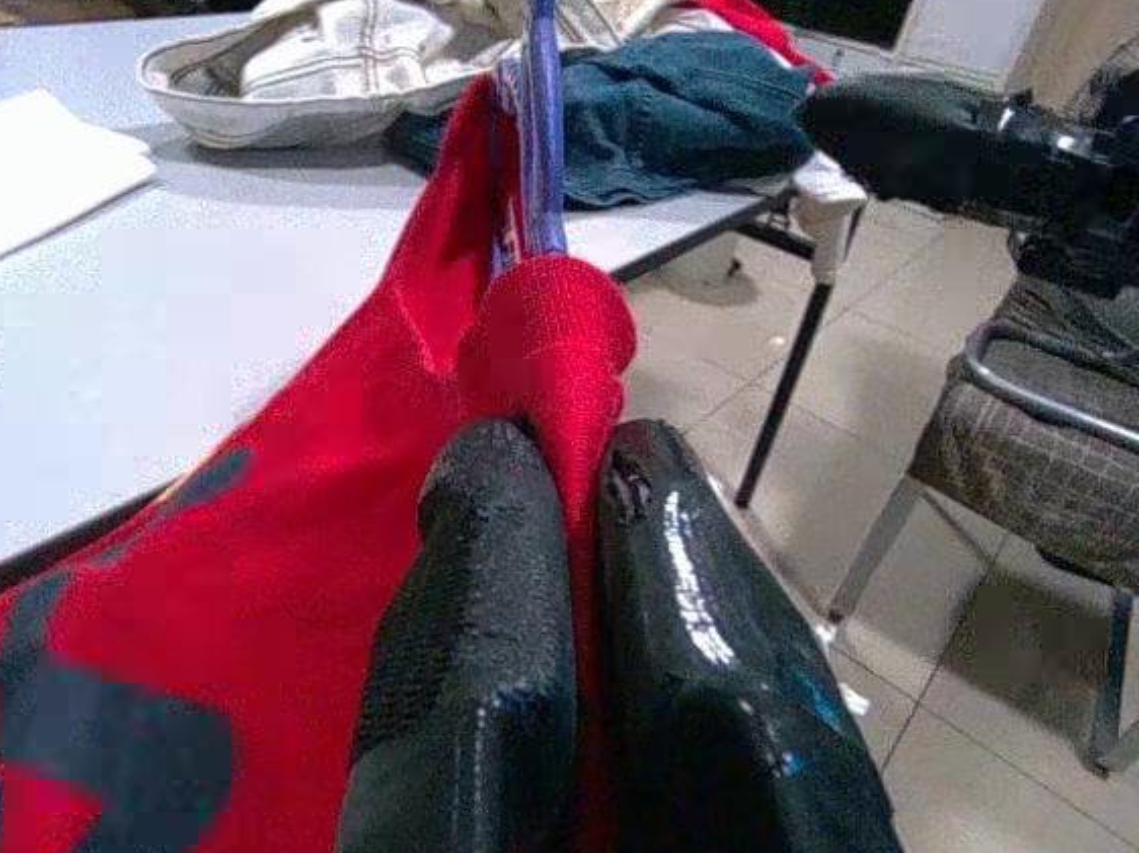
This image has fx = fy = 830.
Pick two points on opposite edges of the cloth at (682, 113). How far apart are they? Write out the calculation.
True size ~ 13.1 cm
Endpoints: (666, 34), (697, 187)
Size in pixels = sqrt((697 - 666)**2 + (187 - 34)**2) = 156 px
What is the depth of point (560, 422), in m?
0.083
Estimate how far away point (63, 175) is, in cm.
51.6
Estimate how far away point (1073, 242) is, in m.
0.233
